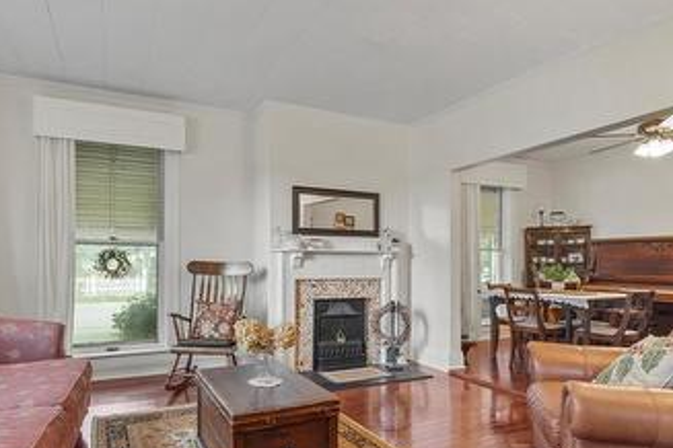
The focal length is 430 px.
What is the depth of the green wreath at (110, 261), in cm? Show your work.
Edge pixels: (92, 265), (132, 265)
Real size ≈ 37.0 cm
Size in pixels = 132 - 92 = 40 px
Distance from the camera = focal length * real size / size in pixels = 430 * 37.0 / 40 = 397.8 cm
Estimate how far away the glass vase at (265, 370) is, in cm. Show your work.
Edge pixels: (265, 352), (265, 388)
Real size ≈ 18.2 cm
Size in pixels = 388 - 352 = 36 px
Distance from the camera = focal length * real size / size in pixels = 430 * 18.2 / 36 = 217.4 cm
